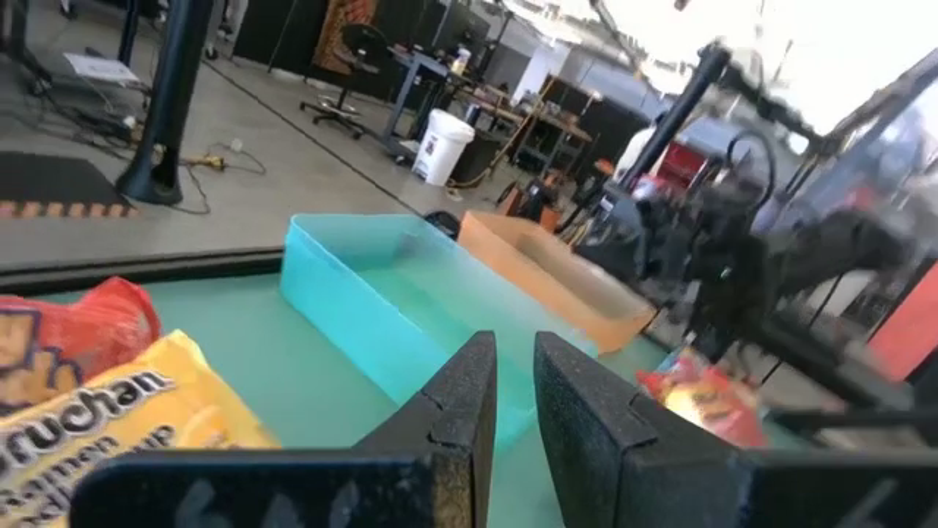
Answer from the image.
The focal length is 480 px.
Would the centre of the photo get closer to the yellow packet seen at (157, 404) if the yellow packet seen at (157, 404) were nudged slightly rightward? yes
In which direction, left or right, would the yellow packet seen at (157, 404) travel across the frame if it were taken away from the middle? left
